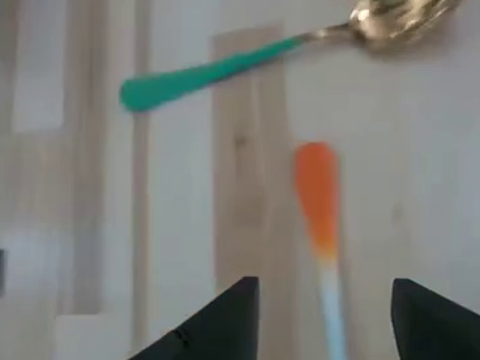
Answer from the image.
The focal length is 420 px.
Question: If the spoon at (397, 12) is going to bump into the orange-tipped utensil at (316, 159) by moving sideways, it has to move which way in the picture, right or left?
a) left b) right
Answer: a

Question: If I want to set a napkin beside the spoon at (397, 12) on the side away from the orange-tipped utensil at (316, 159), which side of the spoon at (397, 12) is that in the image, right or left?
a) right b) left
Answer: a

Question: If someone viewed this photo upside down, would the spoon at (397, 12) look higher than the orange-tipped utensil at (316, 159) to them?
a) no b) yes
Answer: a

